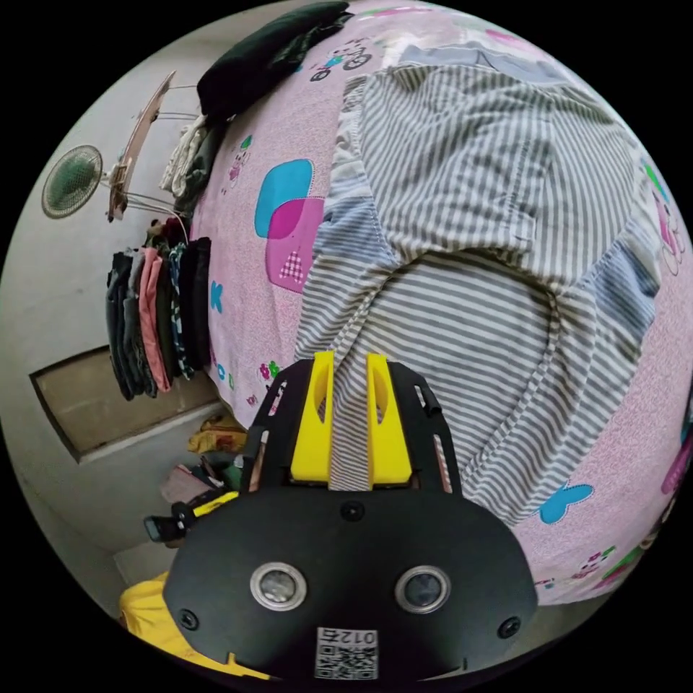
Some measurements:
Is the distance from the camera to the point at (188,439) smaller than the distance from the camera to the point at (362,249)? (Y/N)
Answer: N.
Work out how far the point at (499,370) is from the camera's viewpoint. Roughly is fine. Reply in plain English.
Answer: Maybe 127 mm.
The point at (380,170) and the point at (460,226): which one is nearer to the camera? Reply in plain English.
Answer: The point at (460,226) is in front.
